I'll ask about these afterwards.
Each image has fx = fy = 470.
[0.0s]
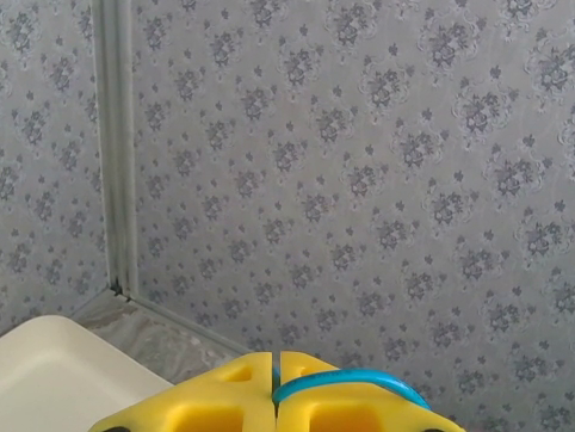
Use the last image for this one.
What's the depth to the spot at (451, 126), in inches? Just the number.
22.2
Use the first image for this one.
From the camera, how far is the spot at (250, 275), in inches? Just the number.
31.8
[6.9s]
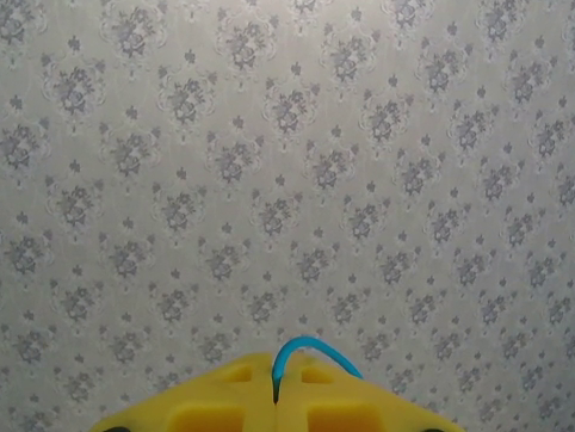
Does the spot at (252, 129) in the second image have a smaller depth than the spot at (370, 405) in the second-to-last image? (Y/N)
N
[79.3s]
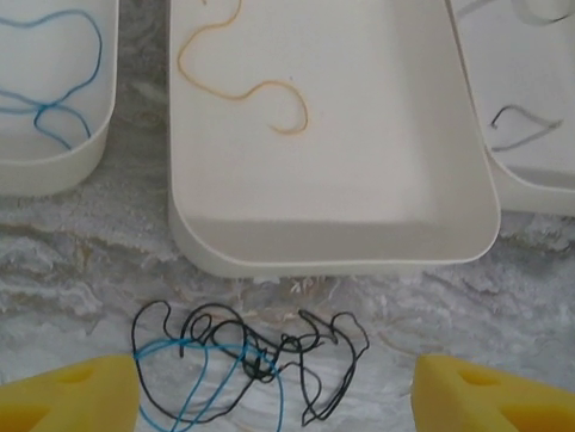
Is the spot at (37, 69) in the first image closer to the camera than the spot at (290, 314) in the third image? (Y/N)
N
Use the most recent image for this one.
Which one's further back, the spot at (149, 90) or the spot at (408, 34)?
spot at (408, 34)
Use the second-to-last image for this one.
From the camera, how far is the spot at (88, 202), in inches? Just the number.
20.5
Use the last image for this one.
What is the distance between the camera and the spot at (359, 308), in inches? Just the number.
15.2
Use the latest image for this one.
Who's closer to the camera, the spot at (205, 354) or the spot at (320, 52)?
spot at (205, 354)
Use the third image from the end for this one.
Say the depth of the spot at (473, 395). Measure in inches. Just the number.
28.2
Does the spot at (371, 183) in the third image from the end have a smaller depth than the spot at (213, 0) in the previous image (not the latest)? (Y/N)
N
